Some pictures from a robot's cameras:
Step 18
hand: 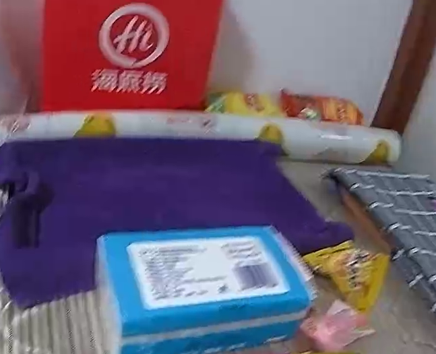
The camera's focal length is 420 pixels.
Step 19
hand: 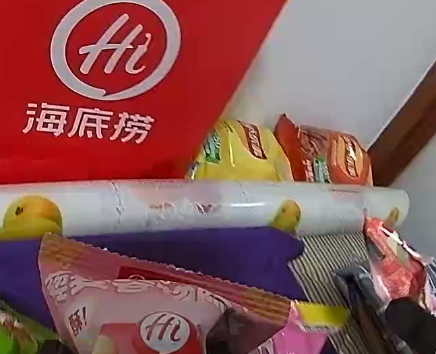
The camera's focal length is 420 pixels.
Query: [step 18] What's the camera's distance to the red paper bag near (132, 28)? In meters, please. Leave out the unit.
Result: 0.489
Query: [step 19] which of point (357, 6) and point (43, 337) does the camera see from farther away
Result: point (357, 6)
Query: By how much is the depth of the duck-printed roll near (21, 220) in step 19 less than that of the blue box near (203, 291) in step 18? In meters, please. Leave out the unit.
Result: 0.042
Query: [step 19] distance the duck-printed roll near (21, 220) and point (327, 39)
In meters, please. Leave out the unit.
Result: 0.418
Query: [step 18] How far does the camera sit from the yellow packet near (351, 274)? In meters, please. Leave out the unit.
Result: 0.381
